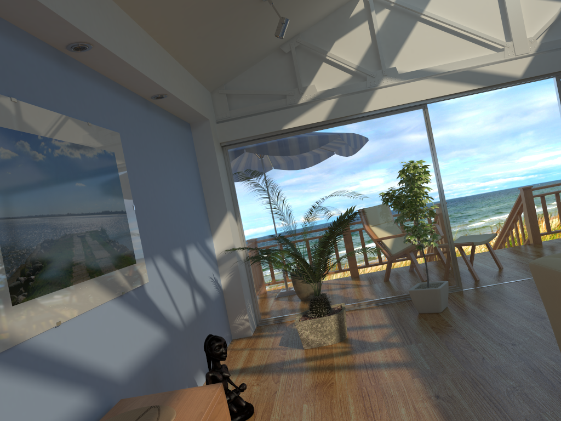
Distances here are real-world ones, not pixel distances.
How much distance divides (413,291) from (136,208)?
265cm

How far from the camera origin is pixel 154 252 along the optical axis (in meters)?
3.22

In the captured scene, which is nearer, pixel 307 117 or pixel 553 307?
pixel 553 307

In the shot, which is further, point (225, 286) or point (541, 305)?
point (225, 286)

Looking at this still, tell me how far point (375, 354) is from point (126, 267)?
1.95 meters

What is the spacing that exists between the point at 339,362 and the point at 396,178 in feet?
7.34

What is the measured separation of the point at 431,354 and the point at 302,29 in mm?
3414

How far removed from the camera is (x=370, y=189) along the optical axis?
5136 mm

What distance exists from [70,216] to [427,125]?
12.7 ft

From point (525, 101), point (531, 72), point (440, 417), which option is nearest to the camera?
point (440, 417)

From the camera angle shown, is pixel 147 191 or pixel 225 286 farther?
pixel 225 286

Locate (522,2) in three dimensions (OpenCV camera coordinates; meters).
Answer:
(2.46, -2.11, 4.93)

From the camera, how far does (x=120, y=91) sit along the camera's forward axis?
10.4ft

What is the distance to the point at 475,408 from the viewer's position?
2.50 metres

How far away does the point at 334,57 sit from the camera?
5055 mm

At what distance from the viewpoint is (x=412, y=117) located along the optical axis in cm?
508

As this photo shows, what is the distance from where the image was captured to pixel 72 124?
2.42m

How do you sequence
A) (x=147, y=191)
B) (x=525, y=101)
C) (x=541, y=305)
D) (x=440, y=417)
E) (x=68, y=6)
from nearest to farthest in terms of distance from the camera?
(x=68, y=6), (x=440, y=417), (x=147, y=191), (x=541, y=305), (x=525, y=101)

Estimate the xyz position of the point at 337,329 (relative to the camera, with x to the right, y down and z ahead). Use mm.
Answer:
(474, 992, 4065)

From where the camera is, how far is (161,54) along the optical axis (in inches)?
141

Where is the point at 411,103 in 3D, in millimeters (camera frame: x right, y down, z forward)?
(1344, -1101, 4996)

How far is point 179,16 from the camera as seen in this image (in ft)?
11.1

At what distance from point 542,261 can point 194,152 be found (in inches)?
128
